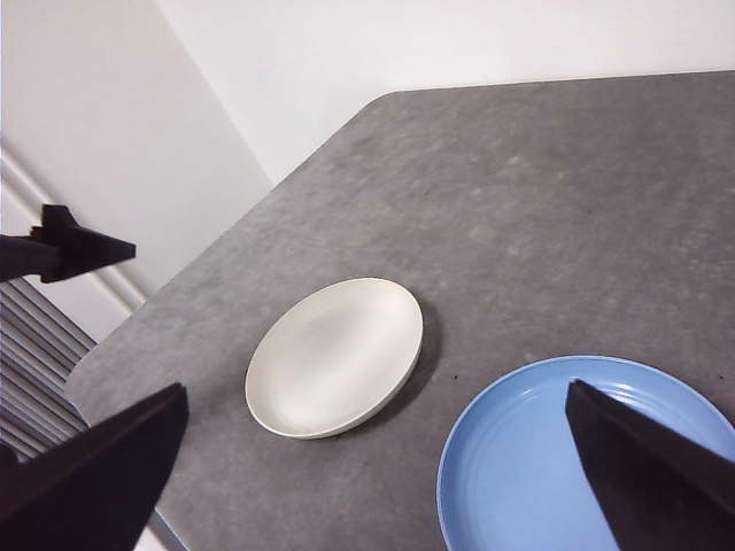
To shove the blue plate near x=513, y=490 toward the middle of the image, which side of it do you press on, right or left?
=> Right
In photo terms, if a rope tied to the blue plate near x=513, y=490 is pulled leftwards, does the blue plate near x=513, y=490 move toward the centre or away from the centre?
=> Toward the centre
